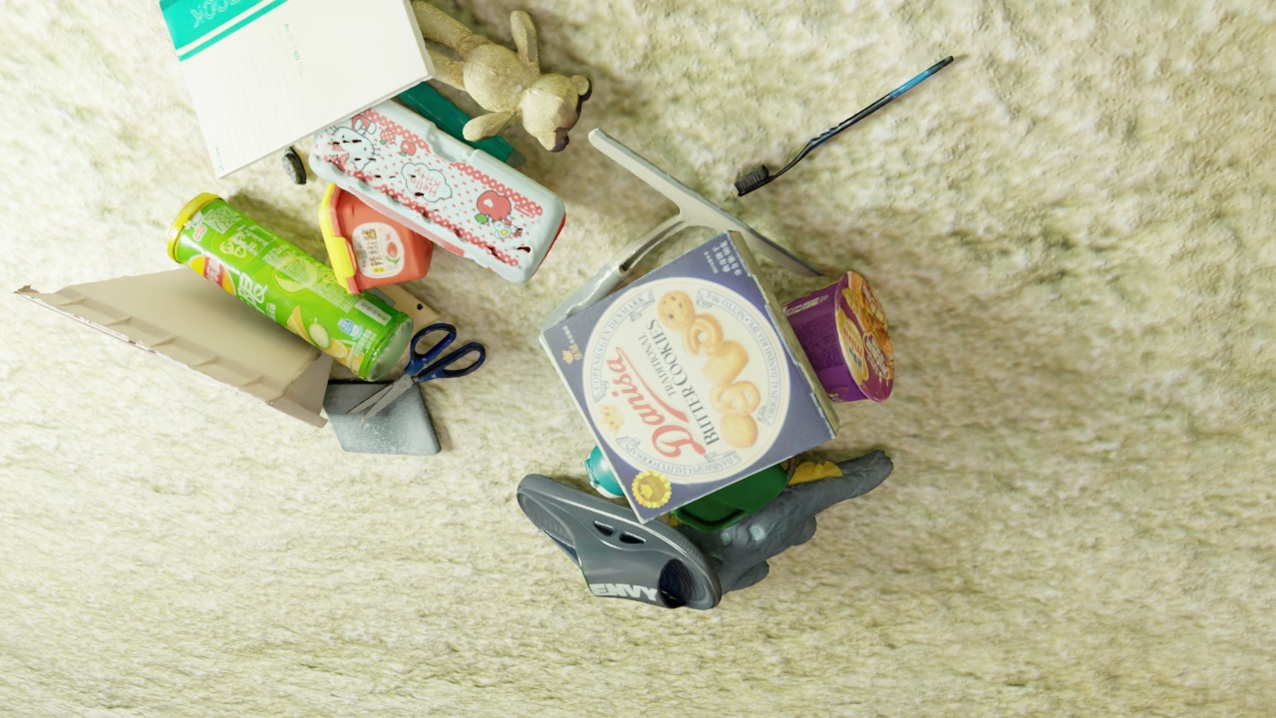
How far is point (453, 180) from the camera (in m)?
0.67
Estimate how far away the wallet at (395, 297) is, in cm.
88.3
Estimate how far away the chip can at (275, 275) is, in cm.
82.6
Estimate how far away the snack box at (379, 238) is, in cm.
79.3
